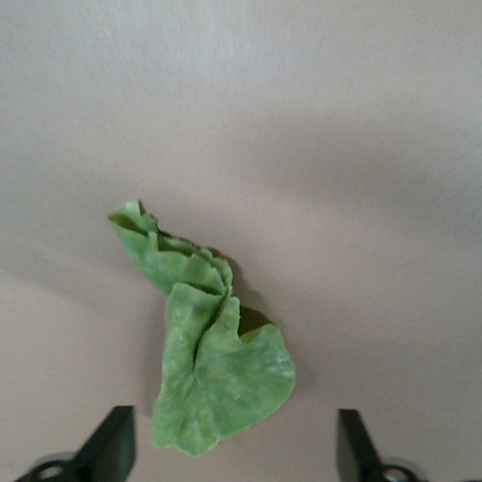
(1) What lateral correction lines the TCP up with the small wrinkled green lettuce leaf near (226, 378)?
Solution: Lining my fingers up with the small wrinkled green lettuce leaf near (226, 378) takes a sideways move of 9 mm to the left.
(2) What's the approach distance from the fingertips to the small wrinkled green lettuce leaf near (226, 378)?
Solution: Moving straight along its axis, the tool tip reaches the level of the small wrinkled green lettuce leaf near (226, 378) after 67 mm.
